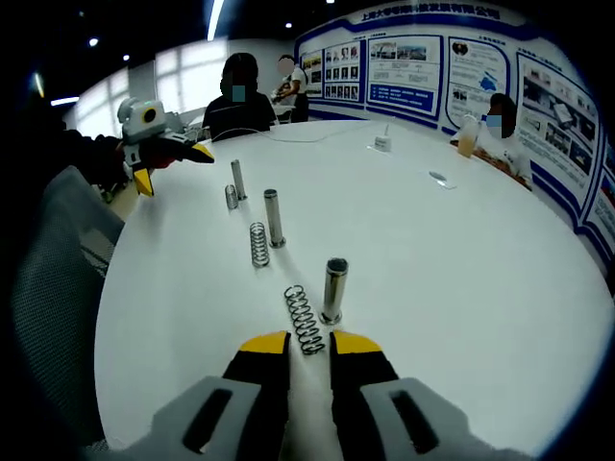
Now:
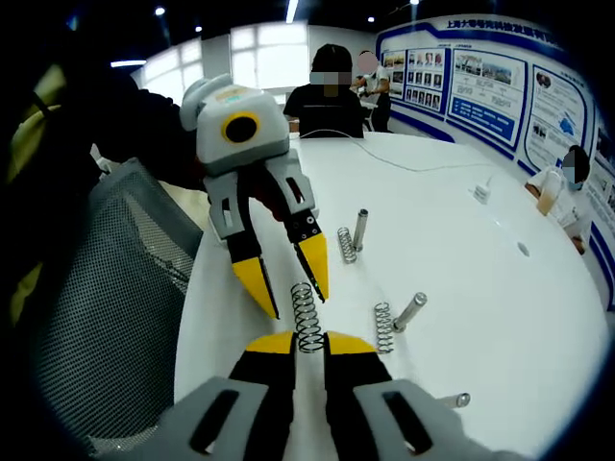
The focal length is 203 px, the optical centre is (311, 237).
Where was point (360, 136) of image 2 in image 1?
[267, 129]
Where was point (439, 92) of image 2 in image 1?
[356, 83]
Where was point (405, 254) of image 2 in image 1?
[290, 194]
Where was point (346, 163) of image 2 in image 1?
[248, 150]
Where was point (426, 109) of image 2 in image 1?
[345, 101]
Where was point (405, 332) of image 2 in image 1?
[288, 248]
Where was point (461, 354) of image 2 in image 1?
[367, 260]
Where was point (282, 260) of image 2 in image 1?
[181, 222]
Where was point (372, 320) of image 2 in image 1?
[253, 244]
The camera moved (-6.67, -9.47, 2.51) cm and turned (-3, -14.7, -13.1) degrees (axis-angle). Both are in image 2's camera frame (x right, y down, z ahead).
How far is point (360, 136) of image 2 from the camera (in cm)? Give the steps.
In image 1: (267, 129)
Lens distortion: too large to triangulate
Estimated depth ~ 64.4 cm
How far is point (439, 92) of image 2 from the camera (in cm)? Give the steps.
In image 1: (356, 83)
Lens distortion: too large to triangulate
Estimated depth ~ 184.7 cm
